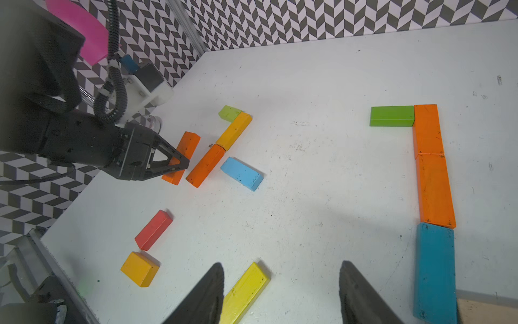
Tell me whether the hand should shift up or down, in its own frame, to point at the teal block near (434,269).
down
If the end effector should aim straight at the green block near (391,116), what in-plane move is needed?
right 18.2 cm, up 3.0 cm
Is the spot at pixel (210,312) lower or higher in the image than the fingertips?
lower
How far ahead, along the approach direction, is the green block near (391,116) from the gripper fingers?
approximately 22.5 cm
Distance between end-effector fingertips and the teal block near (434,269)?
approximately 18.3 cm
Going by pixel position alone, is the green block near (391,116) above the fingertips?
yes
